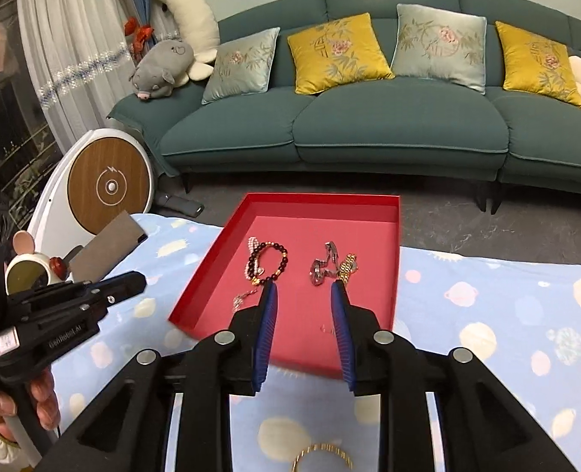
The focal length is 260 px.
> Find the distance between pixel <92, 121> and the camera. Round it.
approx. 1.09 m
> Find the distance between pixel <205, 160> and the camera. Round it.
approx. 1.04 m
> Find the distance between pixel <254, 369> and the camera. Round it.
approx. 0.07 m
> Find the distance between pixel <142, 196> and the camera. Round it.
approx. 1.14 m
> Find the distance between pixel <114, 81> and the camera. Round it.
approx. 1.10 m
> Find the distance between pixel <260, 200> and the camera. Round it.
approx. 0.42 m
